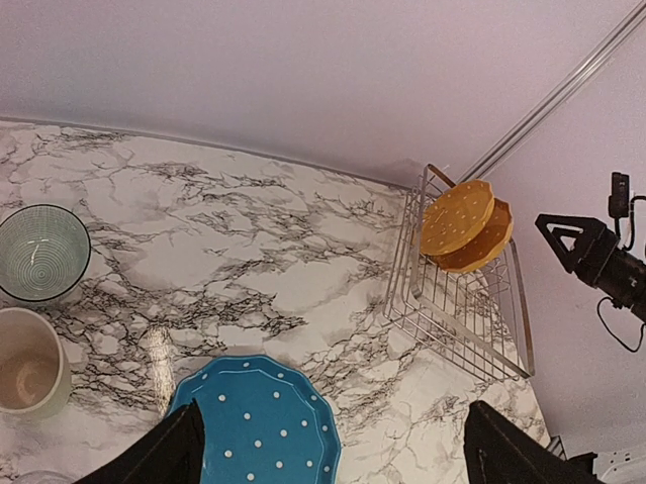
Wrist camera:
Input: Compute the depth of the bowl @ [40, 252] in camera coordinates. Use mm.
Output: It's 297 mm away.
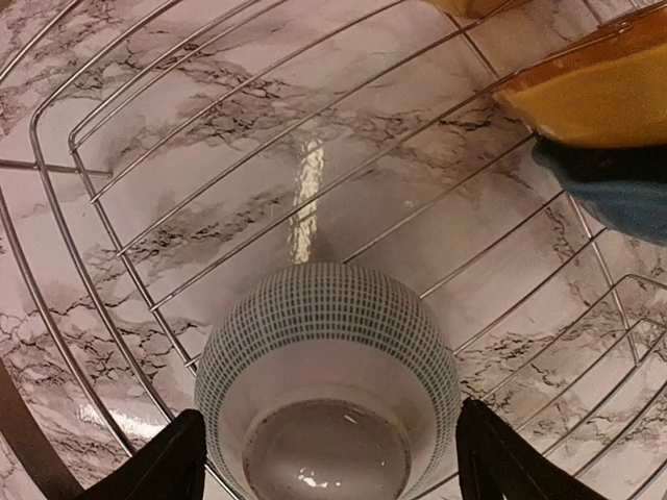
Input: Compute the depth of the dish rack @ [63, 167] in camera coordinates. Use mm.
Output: It's 172 mm away.
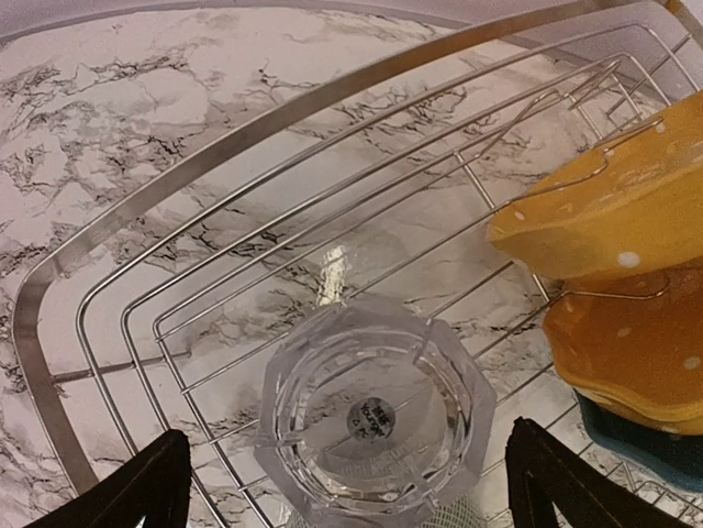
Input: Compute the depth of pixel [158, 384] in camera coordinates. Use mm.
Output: It's 202 mm away.
